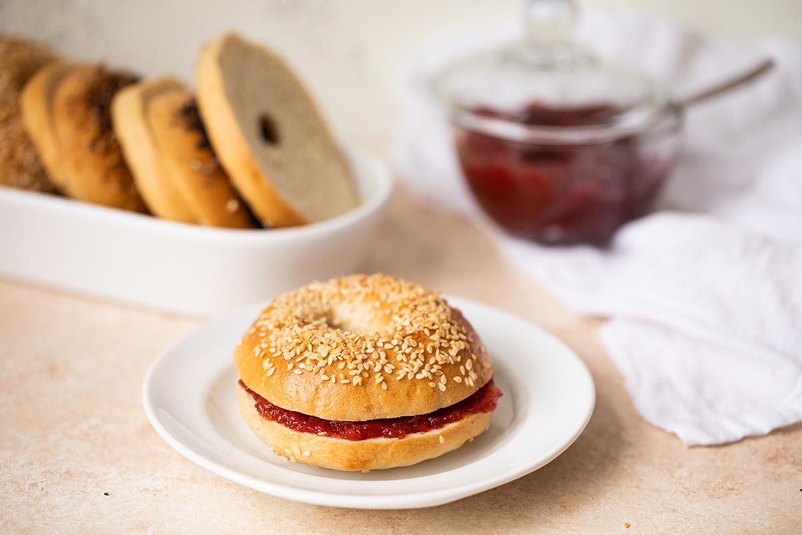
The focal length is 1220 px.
Of the bagel bottom half at <359, 449> and the sliced bagel half at <271, 136>, which has the smaller depth? The bagel bottom half is nearer the lens.
The sliced bagel half at <271, 136>: how long (centimetres)? I make the sliced bagel half at <271, 136> about 10.8 centimetres.
Set the gripper width for the sesame bagel sandwich: how wide is it (centimetres)? About 9.8 centimetres across.
Estimate the camera's range to the sesame bagel sandwich. Give it in centimetres. Roughly 45.6 centimetres.
How long is the bagel bottom half at <359, 449> please (centimetres)? Roughly 8.7 centimetres.
